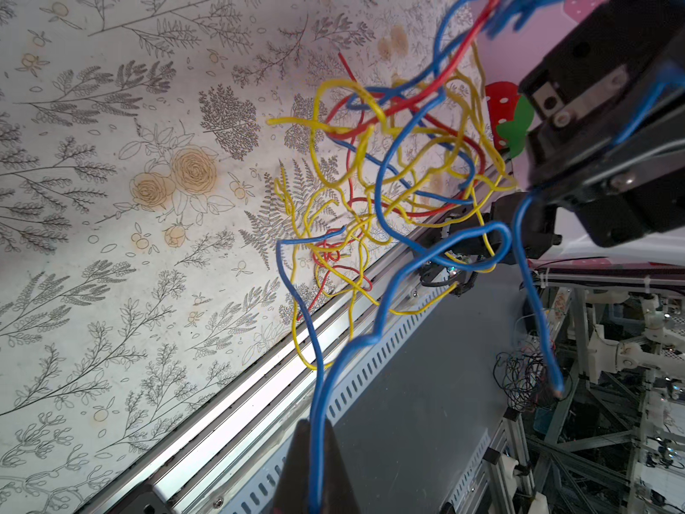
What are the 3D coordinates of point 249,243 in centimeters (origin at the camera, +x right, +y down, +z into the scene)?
(-9.6, -1.2, 28.4)

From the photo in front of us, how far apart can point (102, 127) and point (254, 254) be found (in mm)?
152

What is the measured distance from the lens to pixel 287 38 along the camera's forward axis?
1.028 feet

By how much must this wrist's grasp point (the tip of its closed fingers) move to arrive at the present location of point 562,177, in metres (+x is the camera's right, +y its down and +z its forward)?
(0.086, -0.081, 0.019)

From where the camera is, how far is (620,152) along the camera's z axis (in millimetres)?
104

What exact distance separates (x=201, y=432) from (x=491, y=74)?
783 millimetres

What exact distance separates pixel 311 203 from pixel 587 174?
26.0 centimetres

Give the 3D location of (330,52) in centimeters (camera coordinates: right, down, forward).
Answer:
(-1.7, -22.6, 35.3)

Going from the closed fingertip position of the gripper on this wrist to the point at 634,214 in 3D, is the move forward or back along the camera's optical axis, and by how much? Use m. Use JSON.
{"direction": "forward", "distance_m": 0.064}

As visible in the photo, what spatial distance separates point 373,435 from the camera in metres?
0.402

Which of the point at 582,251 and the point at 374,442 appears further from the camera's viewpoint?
the point at 582,251

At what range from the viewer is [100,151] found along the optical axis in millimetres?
204

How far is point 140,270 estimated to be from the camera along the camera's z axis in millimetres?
221

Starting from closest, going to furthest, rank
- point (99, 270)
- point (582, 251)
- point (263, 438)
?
1. point (99, 270)
2. point (263, 438)
3. point (582, 251)

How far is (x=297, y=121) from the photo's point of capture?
0.316m

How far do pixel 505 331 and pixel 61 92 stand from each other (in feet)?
2.650

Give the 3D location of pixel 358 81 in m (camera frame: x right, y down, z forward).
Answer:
(0.018, -0.211, 0.384)

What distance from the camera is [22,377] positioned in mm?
173

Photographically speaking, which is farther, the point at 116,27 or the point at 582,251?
the point at 582,251

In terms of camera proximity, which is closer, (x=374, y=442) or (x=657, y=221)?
(x=657, y=221)

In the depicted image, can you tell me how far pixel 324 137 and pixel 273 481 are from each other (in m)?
0.368

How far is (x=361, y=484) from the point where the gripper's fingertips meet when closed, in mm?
380

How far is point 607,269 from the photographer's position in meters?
0.668

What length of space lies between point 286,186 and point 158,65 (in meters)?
0.144

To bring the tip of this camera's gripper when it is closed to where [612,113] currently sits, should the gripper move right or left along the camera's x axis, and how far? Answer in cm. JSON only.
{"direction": "right", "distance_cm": 10.0}

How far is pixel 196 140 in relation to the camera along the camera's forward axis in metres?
0.251

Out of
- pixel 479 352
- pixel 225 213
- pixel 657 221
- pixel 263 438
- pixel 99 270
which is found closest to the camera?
pixel 657 221
